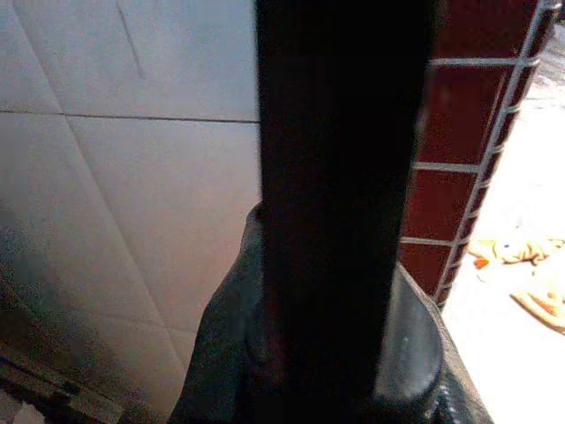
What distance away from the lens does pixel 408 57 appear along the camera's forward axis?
48 mm

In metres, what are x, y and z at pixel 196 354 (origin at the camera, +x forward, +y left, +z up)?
(0.061, 0.015, -0.024)

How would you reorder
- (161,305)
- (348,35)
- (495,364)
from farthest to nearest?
(495,364)
(161,305)
(348,35)

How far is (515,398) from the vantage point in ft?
2.467

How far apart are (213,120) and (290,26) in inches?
6.02

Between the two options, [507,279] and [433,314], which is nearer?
[433,314]

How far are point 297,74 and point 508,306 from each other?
108.2 centimetres

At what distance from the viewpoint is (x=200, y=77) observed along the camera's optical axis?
17.9 cm

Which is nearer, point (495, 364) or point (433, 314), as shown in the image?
point (433, 314)

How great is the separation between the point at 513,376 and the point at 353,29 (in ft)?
3.176

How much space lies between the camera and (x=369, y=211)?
5.1 cm

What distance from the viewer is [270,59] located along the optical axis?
0.161ft

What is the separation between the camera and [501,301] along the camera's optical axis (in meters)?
0.942

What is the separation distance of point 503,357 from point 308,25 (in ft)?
3.239

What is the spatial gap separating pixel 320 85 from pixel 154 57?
157mm

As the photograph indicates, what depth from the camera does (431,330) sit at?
6.2cm

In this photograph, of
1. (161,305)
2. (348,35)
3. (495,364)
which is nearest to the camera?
(348,35)

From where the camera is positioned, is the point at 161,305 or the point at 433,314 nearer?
the point at 433,314

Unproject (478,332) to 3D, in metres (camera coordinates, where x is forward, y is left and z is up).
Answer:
(0.877, -0.468, -0.297)

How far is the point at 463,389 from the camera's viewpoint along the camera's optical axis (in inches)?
2.35

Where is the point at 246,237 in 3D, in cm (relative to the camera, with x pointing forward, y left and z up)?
(8.9, 1.0, -0.7)

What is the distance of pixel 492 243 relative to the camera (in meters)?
1.074

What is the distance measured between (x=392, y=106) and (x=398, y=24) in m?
0.011
